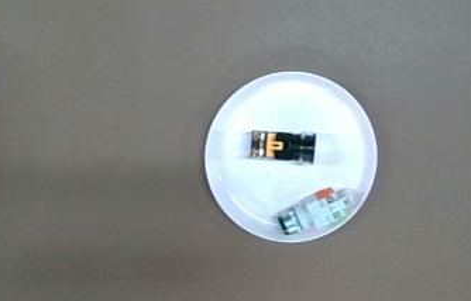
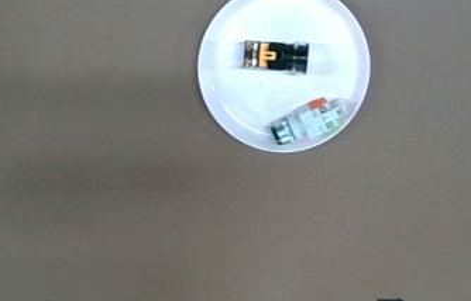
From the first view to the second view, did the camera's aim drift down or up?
Down.

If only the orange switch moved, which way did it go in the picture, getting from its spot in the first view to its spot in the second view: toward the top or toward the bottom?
Toward the top.

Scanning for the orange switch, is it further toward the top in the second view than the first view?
Yes.

